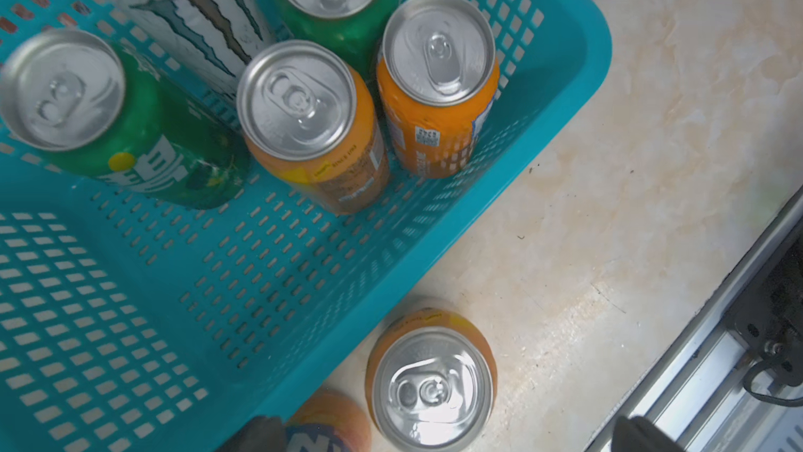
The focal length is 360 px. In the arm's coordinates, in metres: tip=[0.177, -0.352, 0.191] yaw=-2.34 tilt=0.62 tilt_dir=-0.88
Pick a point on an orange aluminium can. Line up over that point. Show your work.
Orange aluminium can: at (430, 376)
Where the gripper would land: (425, 365)
Offset right in the picture ≈ 0.001 m
Offset up in the picture ≈ -0.004 m
Picture right, in the arm's axes = (cos(yaw), sin(yaw)) = (cos(-2.34), sin(-2.34)) = (-0.696, -0.718)
Picture up, in the arm's axes = (-sin(yaw), cos(yaw)) = (0.718, -0.696)
Move = offset right × picture right + offset up × picture up = 0.001 × (-0.696, -0.718) + (-0.004) × (0.718, -0.696) = (-0.004, 0.002) m
Target = tip + move = (0.177, -0.352) + (-0.004, 0.002) = (0.173, -0.350) m
Length of the move = √((-0.004)² + 0.002²) = 0.004 m
Lined up before the move (within 0.02 m)? 0.004 < 0.02, so yes
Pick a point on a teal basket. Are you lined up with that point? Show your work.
Teal basket: at (121, 320)
Where the gripper would land: (425, 365)
Offset right in the picture ≈ -0.195 m
Offset up in the picture ≈ 0.012 m
Picture right, in the arm's axes = (cos(yaw), sin(yaw)) = (cos(-2.34), sin(-2.34)) = (-0.696, -0.718)
Picture up, in the arm's axes = (-sin(yaw), cos(yaw)) = (0.718, -0.696)
Move = offset right × picture right + offset up × picture up = -0.195 × (-0.696, -0.718) + 0.012 × (0.718, -0.696) = (0.144, 0.132) m
Target = tip + move = (0.177, -0.352) + (0.144, 0.132) = (0.321, -0.220) m
Length of the move = √(0.144² + 0.132²) = 0.195 m
Lined up (within 0.02 m)? 0.195 ≥ 0.02, so no
